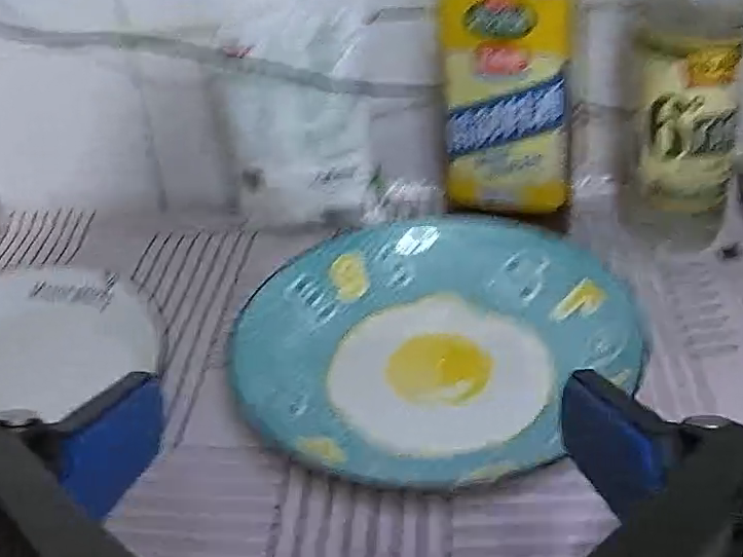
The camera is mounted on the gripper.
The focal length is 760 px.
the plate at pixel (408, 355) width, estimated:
19.8 centimeters.
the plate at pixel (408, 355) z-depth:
38.4 centimeters.
